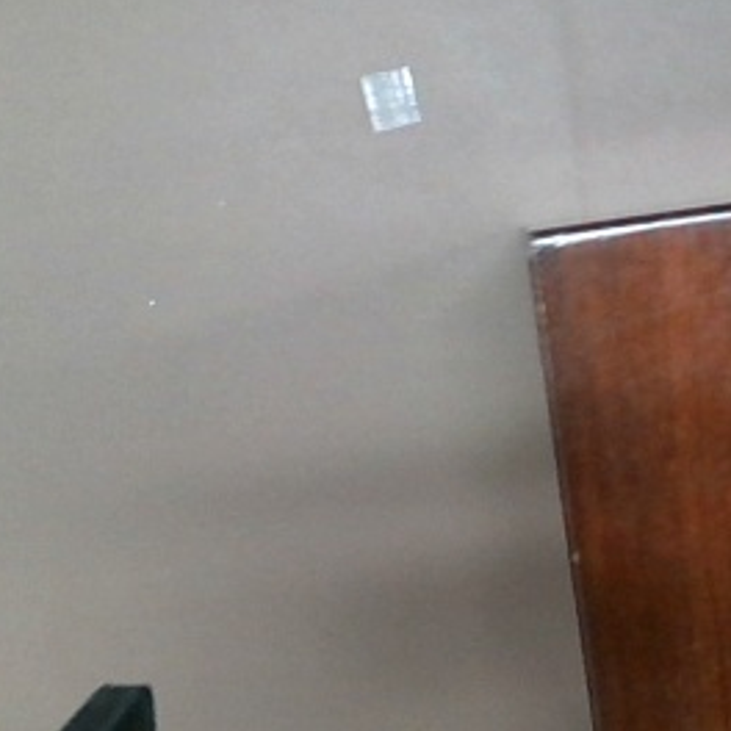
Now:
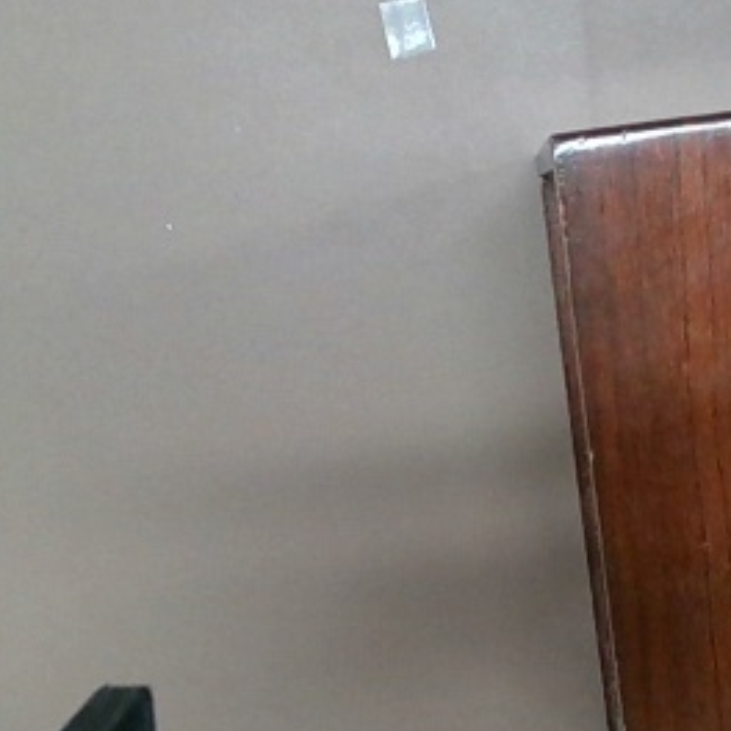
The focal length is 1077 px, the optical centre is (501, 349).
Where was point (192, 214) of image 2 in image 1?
[175, 290]
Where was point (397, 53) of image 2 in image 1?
[381, 126]
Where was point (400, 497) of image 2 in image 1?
[388, 573]
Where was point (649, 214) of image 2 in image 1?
[631, 311]
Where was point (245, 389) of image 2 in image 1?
[229, 465]
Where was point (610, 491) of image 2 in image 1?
[595, 593]
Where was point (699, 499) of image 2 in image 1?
[686, 600]
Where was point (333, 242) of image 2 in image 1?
[318, 316]
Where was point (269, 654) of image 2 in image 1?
out of view
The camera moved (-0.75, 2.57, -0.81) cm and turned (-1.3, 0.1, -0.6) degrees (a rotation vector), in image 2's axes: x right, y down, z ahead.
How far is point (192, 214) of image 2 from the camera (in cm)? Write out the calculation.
Same point in image 1: (175, 290)
Lens distortion: small
With the camera's turn undone = (175, 290) rotated by (1.3, -0.1, 0.6) degrees = (173, 262)
Disparity in y = 262 - 214 = 48 px
Pixels from centre = 262 - 349 = -87 px
Depth = (focal length * move down - pixels from centre * move ahead) / disparity = (1077 * 2.57 - (-87) * (-0.81)) / 48 = (2767.89 - 70.47) / 48 = 2697.42 / 48 = 56.2 cm
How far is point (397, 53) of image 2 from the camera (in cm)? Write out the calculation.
Same point in image 1: (381, 126)
Lens distortion: small
With the camera's turn undone = (381, 126) rotated by (1.3, -0.1, 0.6) degrees = (381, 99)
Disparity in y = 99 - 53 = 46 px
Pixels from centre = 99 - 349 = -250 px
Depth = (focal length * move down - pixels from centre * move ahead) / disparity = (1077 * 2.57 - (-250) * (-0.81)) / 46 = (2767.89 - 202.5) / 46 = 2565.39 / 46 = 55.8 cm
